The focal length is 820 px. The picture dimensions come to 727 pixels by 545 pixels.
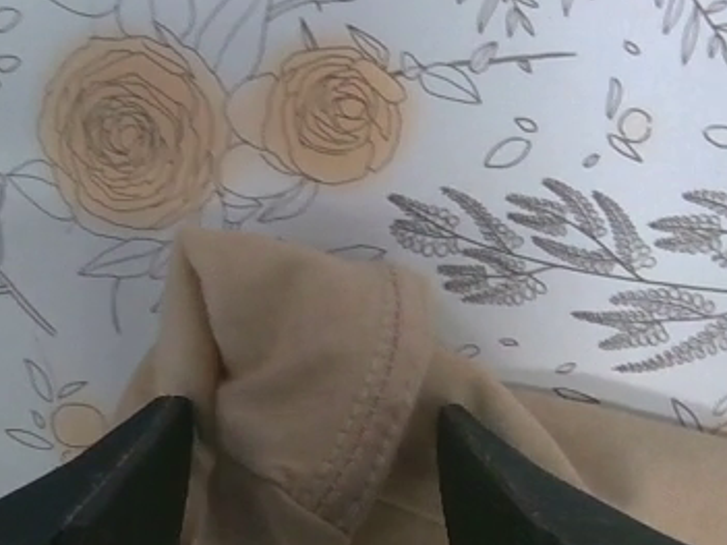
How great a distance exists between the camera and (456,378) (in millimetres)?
154

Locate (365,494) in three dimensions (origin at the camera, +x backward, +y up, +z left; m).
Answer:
(-0.143, -0.039, 0.000)

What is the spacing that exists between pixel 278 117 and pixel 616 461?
3.65 inches

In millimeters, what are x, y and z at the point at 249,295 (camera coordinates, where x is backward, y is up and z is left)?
(-148, -4, 21)

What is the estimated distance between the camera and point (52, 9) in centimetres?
15.9

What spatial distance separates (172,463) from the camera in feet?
0.421

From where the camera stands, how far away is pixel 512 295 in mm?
163

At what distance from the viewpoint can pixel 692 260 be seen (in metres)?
0.159

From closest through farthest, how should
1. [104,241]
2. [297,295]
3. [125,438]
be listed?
1. [125,438]
2. [297,295]
3. [104,241]

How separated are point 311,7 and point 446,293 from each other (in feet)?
0.199

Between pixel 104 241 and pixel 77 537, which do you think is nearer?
pixel 77 537

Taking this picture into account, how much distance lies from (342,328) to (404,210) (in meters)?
0.030

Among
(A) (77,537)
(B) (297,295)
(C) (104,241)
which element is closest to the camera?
(A) (77,537)

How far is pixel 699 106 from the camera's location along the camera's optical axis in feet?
0.503

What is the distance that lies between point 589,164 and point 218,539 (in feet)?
0.327

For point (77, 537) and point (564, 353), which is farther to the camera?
point (564, 353)

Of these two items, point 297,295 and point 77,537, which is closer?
point 77,537

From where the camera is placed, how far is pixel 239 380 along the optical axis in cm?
14.8

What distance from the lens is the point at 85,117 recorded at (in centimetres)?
16.3

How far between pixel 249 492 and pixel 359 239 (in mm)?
54

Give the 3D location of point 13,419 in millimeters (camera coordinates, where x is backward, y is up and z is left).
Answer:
(-177, -33, 79)

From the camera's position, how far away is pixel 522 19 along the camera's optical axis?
0.153 metres
